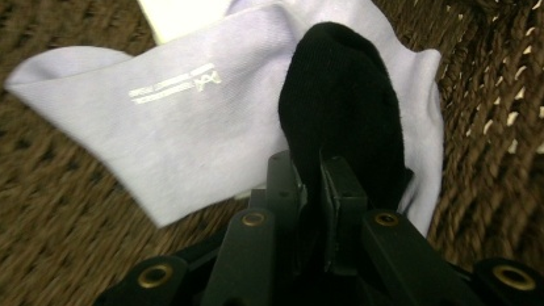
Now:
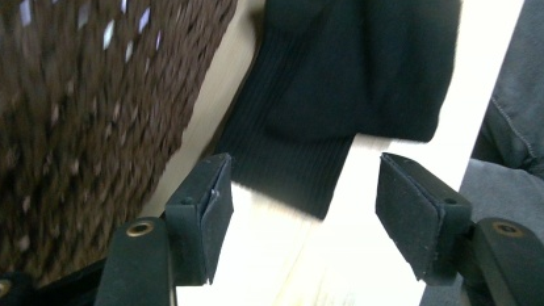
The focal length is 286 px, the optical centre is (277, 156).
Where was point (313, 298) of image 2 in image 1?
out of view
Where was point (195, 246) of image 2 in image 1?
on the gripper
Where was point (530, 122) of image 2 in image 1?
out of view
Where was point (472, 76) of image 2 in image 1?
out of view
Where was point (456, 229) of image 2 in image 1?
on the gripper
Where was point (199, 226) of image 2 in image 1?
on the gripper
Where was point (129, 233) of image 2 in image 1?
on the gripper
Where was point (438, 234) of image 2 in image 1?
on the gripper
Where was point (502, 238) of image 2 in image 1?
on the gripper
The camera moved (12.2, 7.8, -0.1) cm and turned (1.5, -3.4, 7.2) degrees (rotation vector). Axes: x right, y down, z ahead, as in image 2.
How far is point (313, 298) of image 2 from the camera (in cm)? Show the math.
In image 1: out of view, so can't triangulate
Depth ≈ 17.0 cm
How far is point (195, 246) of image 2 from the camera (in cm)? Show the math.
In image 1: it moves with the camera, so can't triangulate
Depth ≈ 7.0 cm
